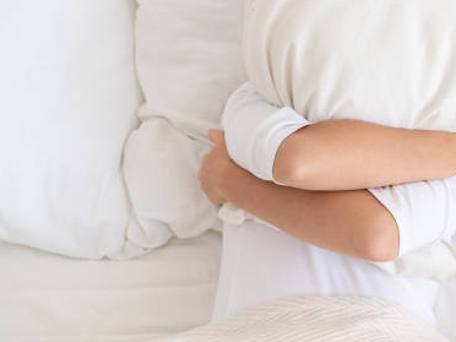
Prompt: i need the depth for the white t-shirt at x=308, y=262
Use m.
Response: 1.132 metres.

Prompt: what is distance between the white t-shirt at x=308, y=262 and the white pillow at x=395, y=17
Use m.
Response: 0.358 metres.

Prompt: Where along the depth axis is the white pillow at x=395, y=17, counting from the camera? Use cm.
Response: 104.3 centimetres.

